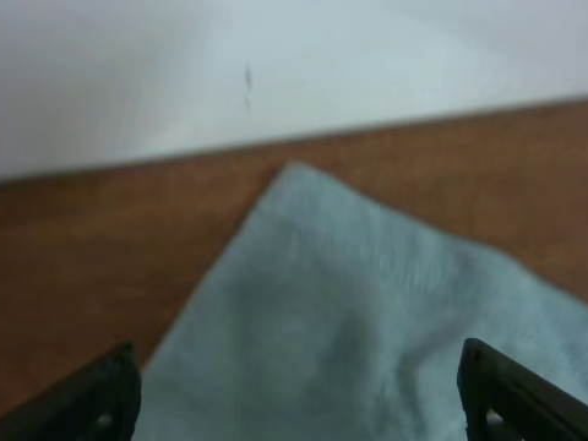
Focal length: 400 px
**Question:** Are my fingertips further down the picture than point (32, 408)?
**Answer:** no

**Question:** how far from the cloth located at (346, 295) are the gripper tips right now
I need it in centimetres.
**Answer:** roughly 4.4 centimetres

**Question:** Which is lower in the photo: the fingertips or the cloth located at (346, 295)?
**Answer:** the fingertips

